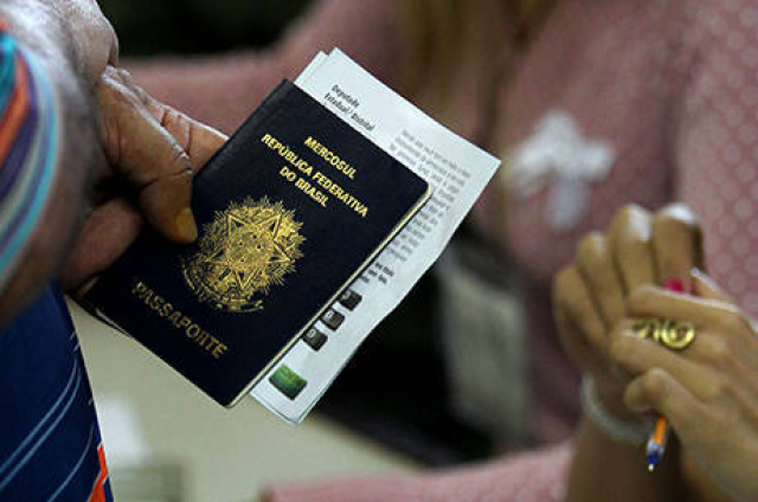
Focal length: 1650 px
I'd like the distance from the camera to the pen at pixel x=661, y=423. Report lengths in m. Round it. Answer in JSON. -> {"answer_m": 0.90}
I'd like the distance from the camera to pixel x=723, y=416. Report lengths in m. Round it. Answer in JSON. -> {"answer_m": 0.86}
I'd like the distance from the camera to pixel x=720, y=188. Report lengths in m. Round it. Answer in JSON. -> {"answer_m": 1.18}
I'd like the distance from the camera to the white paper document at pixel x=406, y=248. Report lengths in m. Round it. Answer in JSON. -> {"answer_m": 0.70}
